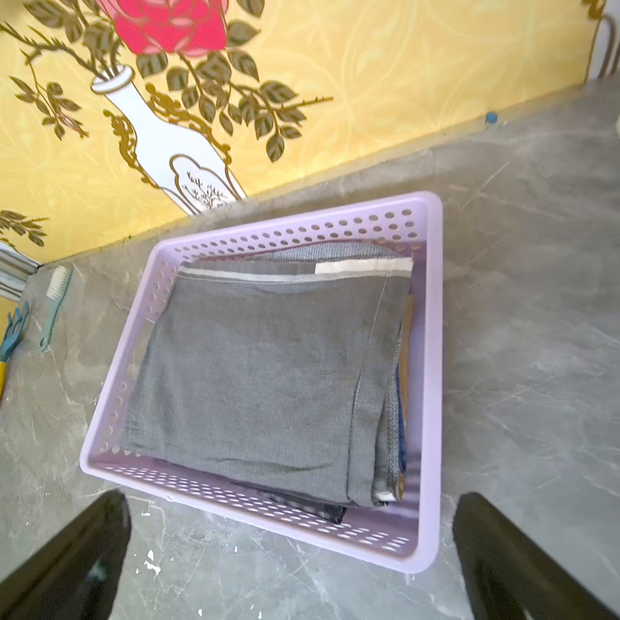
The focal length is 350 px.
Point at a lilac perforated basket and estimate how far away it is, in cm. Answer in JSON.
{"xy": [400, 528], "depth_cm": 27.5}
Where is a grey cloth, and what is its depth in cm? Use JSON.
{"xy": [265, 382], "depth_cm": 30.6}
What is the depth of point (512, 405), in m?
0.276
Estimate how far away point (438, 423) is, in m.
0.221
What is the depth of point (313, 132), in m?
0.455
